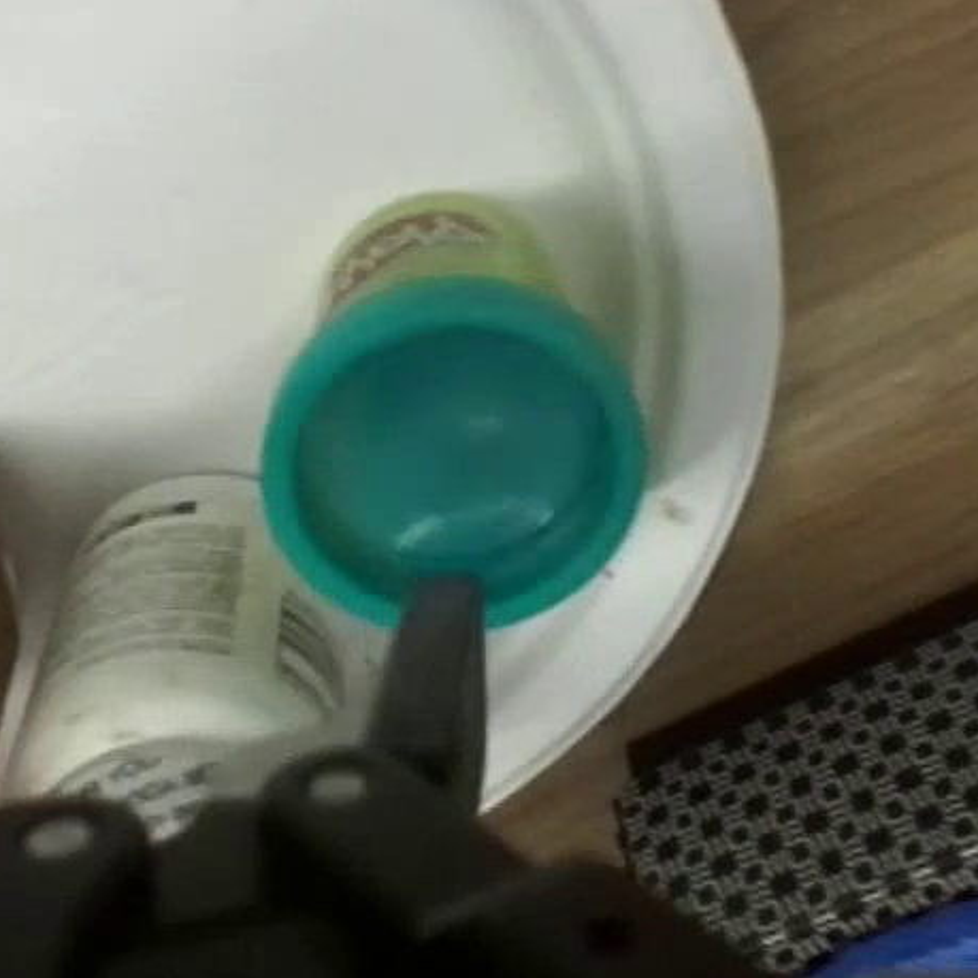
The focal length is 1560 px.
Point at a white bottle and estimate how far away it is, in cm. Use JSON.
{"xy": [192, 665], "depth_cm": 21.5}
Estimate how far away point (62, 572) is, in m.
0.266
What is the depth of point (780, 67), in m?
0.243
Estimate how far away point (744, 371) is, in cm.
24.4
